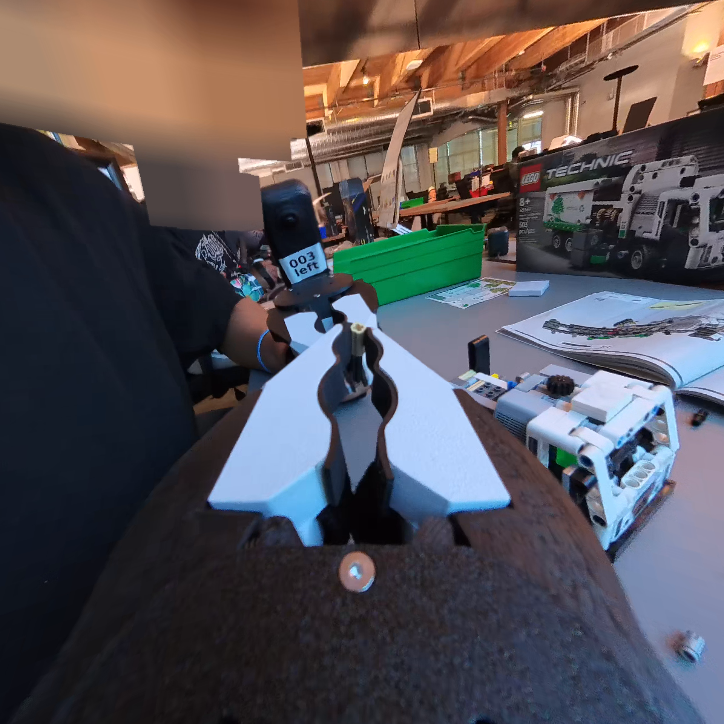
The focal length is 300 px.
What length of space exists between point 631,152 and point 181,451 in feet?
2.10

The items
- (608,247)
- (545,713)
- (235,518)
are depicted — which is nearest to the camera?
(545,713)

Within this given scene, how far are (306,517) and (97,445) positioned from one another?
201 mm

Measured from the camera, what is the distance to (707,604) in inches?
5.04

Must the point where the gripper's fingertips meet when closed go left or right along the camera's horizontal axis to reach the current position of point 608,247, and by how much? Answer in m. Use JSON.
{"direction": "right", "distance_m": 0.377}

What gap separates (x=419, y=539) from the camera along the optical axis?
57 mm

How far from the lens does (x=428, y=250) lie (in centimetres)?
58.0

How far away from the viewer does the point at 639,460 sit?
15.7 centimetres

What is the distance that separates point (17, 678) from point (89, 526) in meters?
0.06

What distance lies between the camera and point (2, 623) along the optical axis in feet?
0.46

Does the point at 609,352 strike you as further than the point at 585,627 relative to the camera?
Yes

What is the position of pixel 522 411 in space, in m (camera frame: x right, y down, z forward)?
(0.087, 0.027, 0.165)

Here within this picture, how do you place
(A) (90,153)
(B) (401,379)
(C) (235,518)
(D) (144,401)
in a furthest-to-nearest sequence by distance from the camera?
(A) (90,153) → (D) (144,401) → (B) (401,379) → (C) (235,518)

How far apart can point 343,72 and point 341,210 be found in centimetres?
359.8

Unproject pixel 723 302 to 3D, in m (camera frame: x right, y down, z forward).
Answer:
(0.359, -0.059, 0.302)

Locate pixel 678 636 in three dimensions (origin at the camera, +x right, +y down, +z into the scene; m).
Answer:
(0.127, 0.110, 0.122)

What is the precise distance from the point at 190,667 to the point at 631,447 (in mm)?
199

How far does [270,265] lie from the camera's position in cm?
100.6

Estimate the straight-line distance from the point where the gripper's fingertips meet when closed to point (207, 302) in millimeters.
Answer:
330

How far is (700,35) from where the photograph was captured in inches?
174.84

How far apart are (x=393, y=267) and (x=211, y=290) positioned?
12.79 inches

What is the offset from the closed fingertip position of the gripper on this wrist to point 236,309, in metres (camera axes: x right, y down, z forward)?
(-0.180, -0.061, 0.288)

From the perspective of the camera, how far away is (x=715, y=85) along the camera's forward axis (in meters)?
4.37

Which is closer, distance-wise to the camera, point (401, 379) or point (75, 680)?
point (75, 680)

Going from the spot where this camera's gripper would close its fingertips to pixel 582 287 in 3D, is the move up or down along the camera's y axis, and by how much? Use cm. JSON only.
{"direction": "up", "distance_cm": 9.9}

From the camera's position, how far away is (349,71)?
15.879 feet
